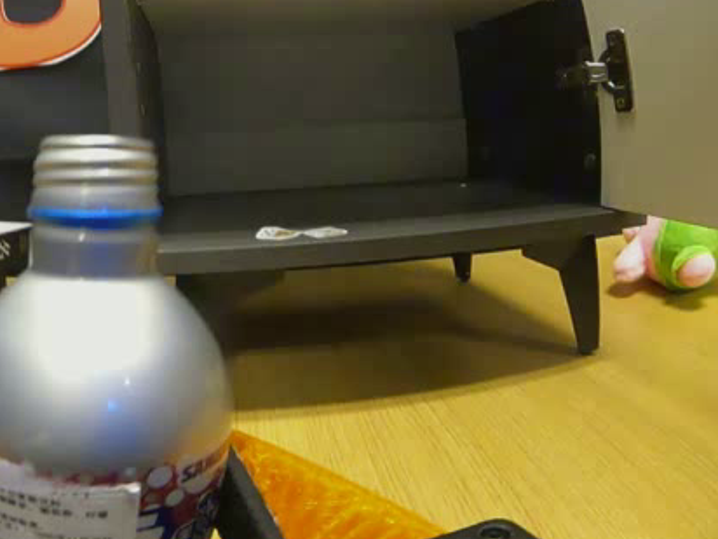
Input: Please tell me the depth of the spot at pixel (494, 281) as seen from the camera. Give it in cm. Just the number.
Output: 65.1
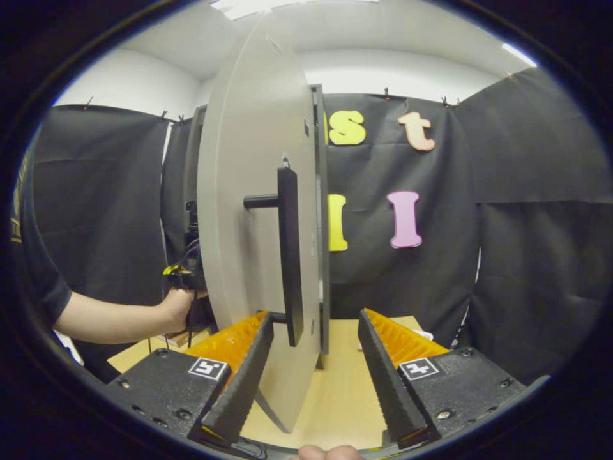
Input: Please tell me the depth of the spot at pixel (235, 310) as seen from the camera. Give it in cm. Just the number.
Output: 12.6
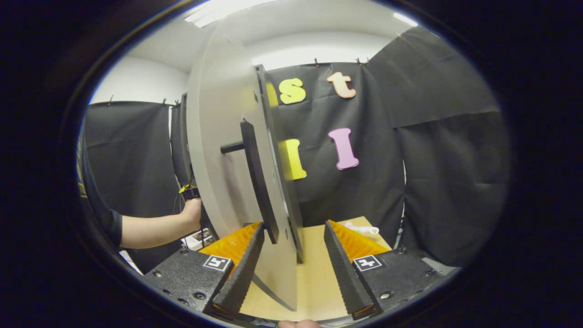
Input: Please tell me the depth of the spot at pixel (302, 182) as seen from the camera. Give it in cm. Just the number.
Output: 91.6
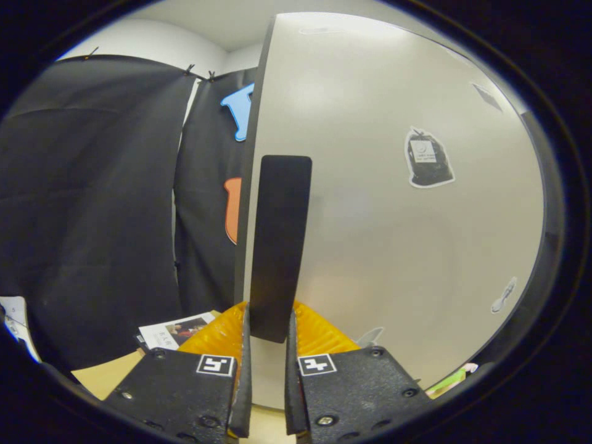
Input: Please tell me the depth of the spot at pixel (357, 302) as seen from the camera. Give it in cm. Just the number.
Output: 14.3
